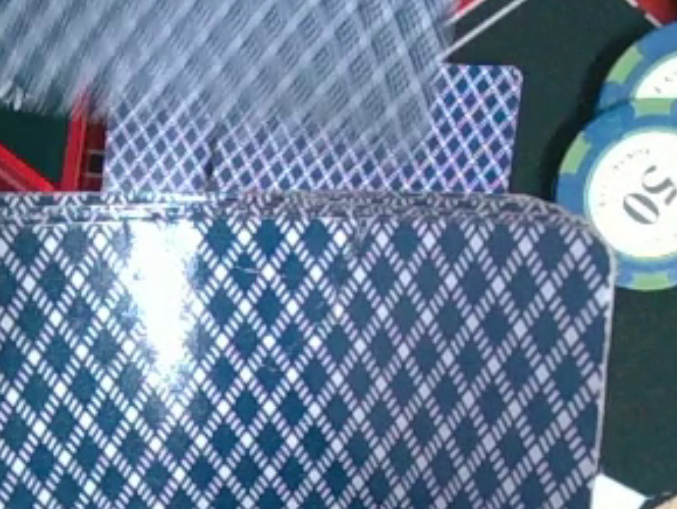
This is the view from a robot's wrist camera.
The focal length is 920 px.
Query: I need to know if the spot at pixel 108,131 is closer than 34 centimeters to the camera. True or false?
Result: true
Query: Between the spot at pixel 505,377 and the spot at pixel 316,162, which is nearer the lens?
Result: the spot at pixel 505,377
Query: what depth is the spot at pixel 538,503 at
Result: about 7.0 centimeters
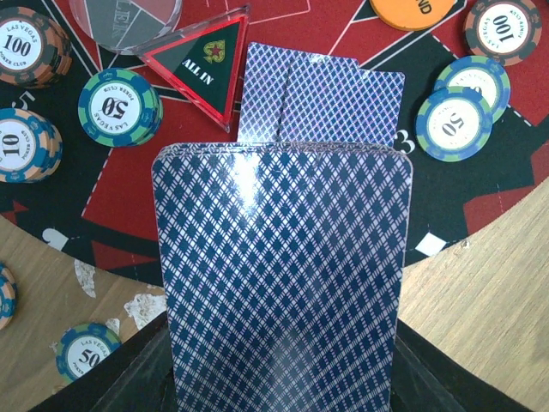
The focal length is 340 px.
Query: I need to know if the spot at pixel 33,90 is closer than 8 centimeters to the camera. True or false?
Result: false
Query: Between the spot at pixel 490,128 and the spot at pixel 171,314, which is nearer the lens?
Result: the spot at pixel 171,314
Query: what depth is the spot at pixel 420,306 at
Result: about 19.1 centimeters
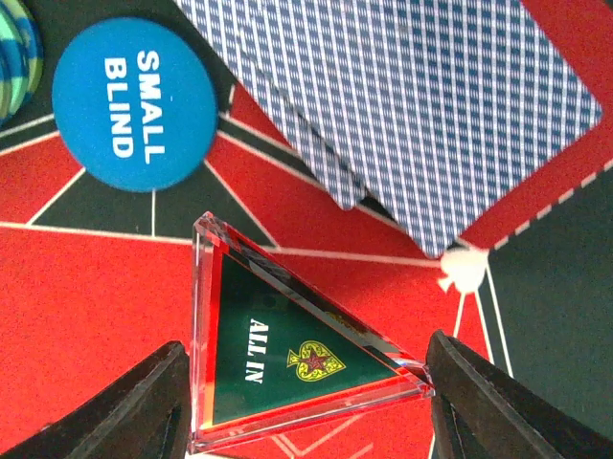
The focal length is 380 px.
Query: I need to know if the spot at pixel 496,87 is closer than 20 centimeters to the camera. True or false?
Result: true
Query: what depth is the spot at pixel 273,433 at
Result: about 9.6 centimeters
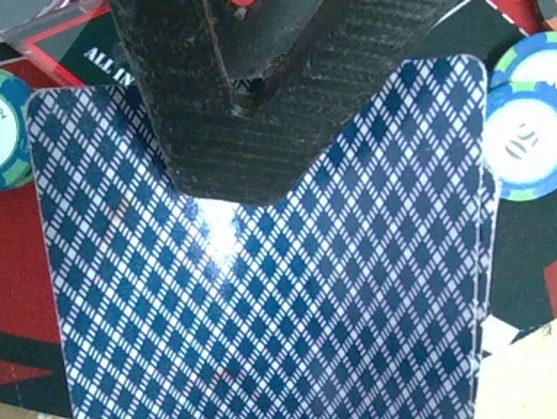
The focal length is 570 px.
Query: I need to know if the spot at pixel 136,181 is closer than 4 centimeters to the camera. True or false?
Result: false
Query: what depth is the spot at pixel 73,54 at
Result: about 19.7 centimeters
